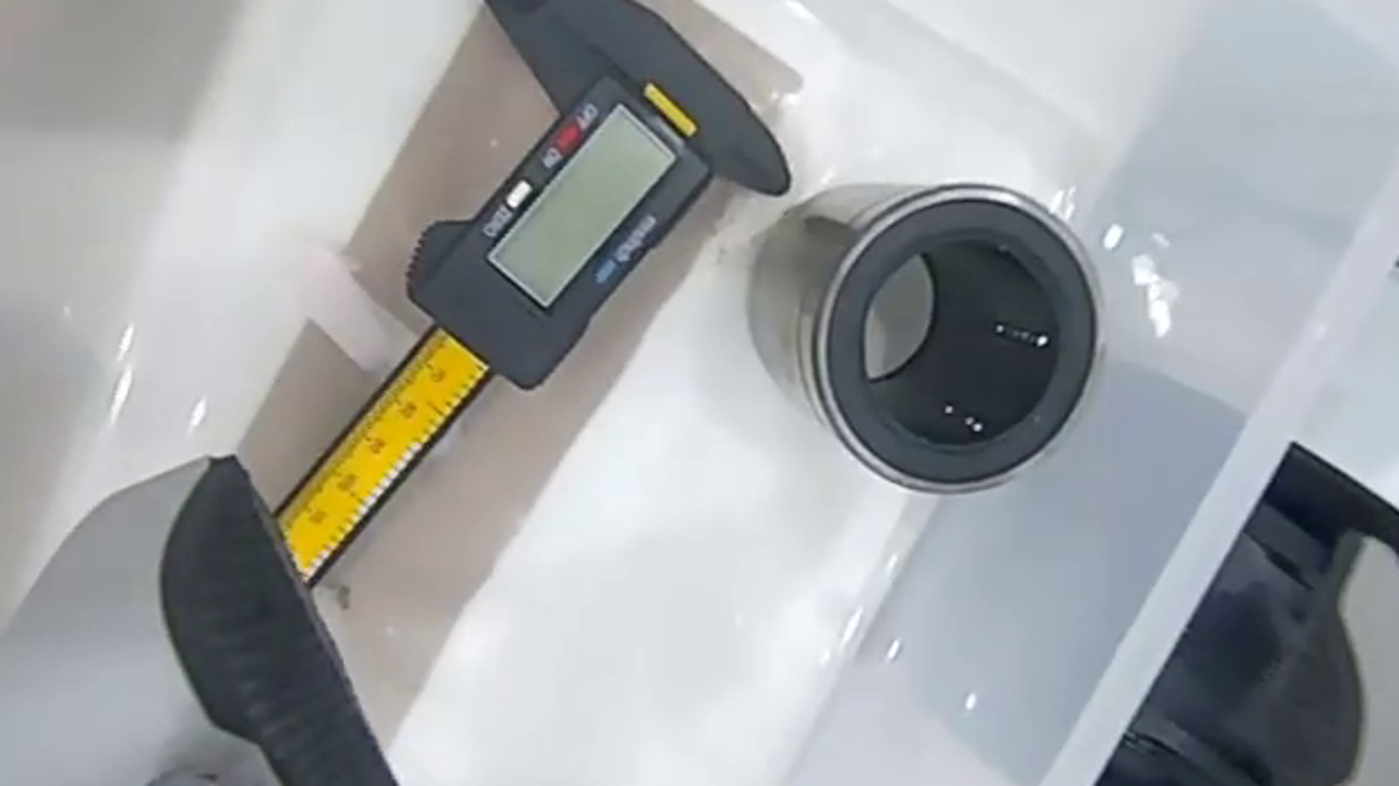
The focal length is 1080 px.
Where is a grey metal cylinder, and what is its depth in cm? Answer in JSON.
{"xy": [933, 320], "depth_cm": 24.7}
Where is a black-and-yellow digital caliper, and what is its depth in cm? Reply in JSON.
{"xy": [643, 129], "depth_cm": 20.9}
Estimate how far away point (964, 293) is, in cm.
22.5
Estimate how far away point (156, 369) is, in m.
0.217
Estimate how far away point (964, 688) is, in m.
0.218
